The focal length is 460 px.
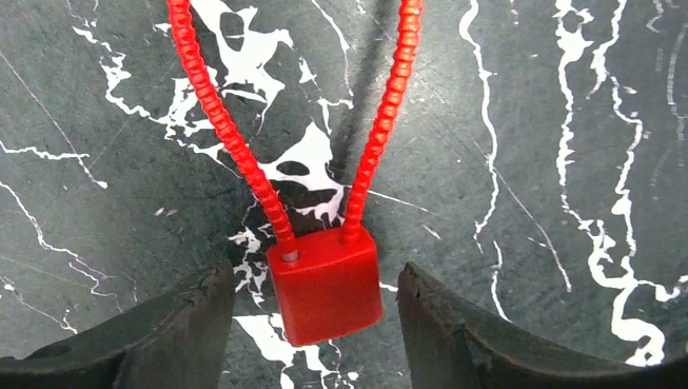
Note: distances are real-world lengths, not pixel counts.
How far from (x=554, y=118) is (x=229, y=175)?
107 millimetres

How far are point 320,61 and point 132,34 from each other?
0.164 feet

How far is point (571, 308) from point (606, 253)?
0.090 feet

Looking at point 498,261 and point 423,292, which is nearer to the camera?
point 423,292

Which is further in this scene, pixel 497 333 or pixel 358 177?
pixel 358 177

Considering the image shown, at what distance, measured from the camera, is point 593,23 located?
143 millimetres

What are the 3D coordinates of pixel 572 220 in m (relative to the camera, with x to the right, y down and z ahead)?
(0.086, 0.010, 0.174)

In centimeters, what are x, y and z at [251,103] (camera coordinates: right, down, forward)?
(-2.7, -2.6, 13.0)

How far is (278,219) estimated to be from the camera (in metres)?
0.13

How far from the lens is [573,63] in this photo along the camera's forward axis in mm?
147

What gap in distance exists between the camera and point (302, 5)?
12.3cm

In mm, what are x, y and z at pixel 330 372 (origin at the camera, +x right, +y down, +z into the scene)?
(-6, 72, 180)

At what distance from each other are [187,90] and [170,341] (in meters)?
0.07

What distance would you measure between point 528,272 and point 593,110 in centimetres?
6.4

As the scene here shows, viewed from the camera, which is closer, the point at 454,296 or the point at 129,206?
the point at 454,296

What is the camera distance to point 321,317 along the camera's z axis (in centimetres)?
14.3

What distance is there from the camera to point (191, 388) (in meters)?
0.10

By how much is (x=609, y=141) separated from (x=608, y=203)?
1.02 inches

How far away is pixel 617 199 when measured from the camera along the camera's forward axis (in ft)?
0.57

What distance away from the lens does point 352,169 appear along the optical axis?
14.5 cm

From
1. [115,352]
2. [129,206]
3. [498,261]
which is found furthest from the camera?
[498,261]

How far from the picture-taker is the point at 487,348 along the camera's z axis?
0.08 metres

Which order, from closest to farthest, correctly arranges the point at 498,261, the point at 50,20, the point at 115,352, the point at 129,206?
the point at 115,352 < the point at 50,20 < the point at 129,206 < the point at 498,261
